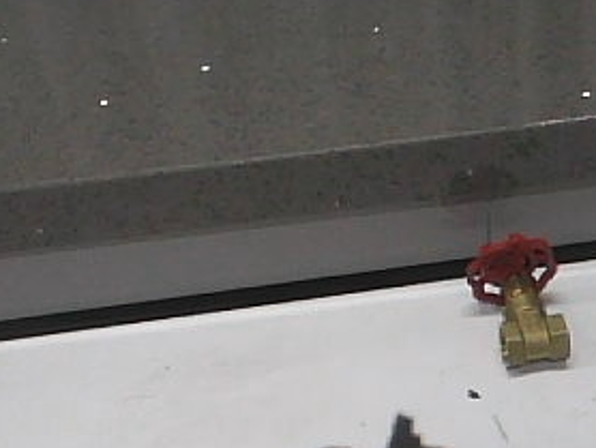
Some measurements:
If you measured from the camera, how much farther would the spot at pixel [31, 148] be than the spot at pixel [241, 414]? Round it. -> Around 9 cm.
Find the distance between the spot at pixel [200, 307] and the spot at pixel [378, 434]. Round it. -> Around 17 cm.
At what distance from the camera does the spot at pixel [440, 339] appear? Round it. -> Around 58 cm.
Using depth, how far is the spot at pixel [174, 142] from the spot at pixel [31, 148]? Round it. -> Around 9 cm.
Find the distance between the spot at pixel [153, 136] and the camera. Round it. -> Around 63 cm.
